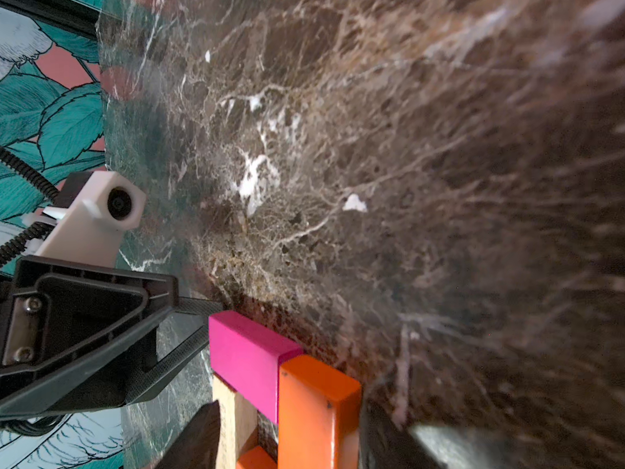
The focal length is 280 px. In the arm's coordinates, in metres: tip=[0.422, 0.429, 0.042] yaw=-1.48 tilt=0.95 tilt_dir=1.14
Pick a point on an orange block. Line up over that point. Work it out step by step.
Orange block: at (316, 415)
Spot straight below the gripper: (304, 407)
Offset right in the image: about 0.006 m
Offset up in the image: about -0.001 m
Image right, in the arm's axes = (cos(yaw), sin(yaw)) = (cos(-1.48), sin(-1.48)) = (0.091, -0.996)
Image up, in the arm's axes = (-sin(yaw), cos(yaw)) = (0.996, 0.091)
Move = offset right * image right + offset up * image up = 0.006 * (0.091, -0.996) + (-0.001) * (0.996, 0.091) = (0.000, -0.006) m
New position = tip + move = (0.422, 0.429) + (0.000, -0.006) = (0.422, 0.423) m
Distance to move = sqrt(0.000^2 + (-0.006)^2) = 0.006 m
Lined up before moving (within 0.02 m)? 0.006 < 0.02, so yes
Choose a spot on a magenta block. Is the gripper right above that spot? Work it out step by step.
Magenta block: at (249, 358)
Spot straight below the gripper: (304, 407)
Offset right in the image: about -0.035 m
Offset up in the image: about 0.006 m
Image right, in the arm's axes = (cos(yaw), sin(yaw)) = (cos(-1.48), sin(-1.48)) = (0.091, -0.996)
Image up, in the arm's axes = (-sin(yaw), cos(yaw)) = (0.996, 0.091)
Move = offset right * image right + offset up * image up = -0.035 * (0.091, -0.996) + 0.006 * (0.996, 0.091) = (0.003, 0.035) m
New position = tip + move = (0.422, 0.429) + (0.003, 0.035) = (0.425, 0.464) m
Distance to move = sqrt(0.003^2 + 0.035^2) = 0.035 m
Lined up (within 0.02 m)? 0.035 >= 0.02, so no
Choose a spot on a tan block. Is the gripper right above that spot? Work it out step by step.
Tan block: at (232, 423)
Spot straight below the gripper: (304, 407)
Offset right in the image: about -0.053 m
Offset up in the image: about -0.031 m
Image right, in the arm's axes = (cos(yaw), sin(yaw)) = (cos(-1.48), sin(-1.48)) = (0.091, -0.996)
Image up, in the arm's axes = (-sin(yaw), cos(yaw)) = (0.996, 0.091)
Move = offset right * image right + offset up * image up = -0.053 * (0.091, -0.996) + (-0.031) * (0.996, 0.091) = (-0.036, 0.050) m
New position = tip + move = (0.422, 0.429) + (-0.036, 0.050) = (0.386, 0.479) m
Distance to move = sqrt((-0.036)^2 + 0.050^2) = 0.062 m
Lined up (within 0.02 m)? 0.062 >= 0.02, so no
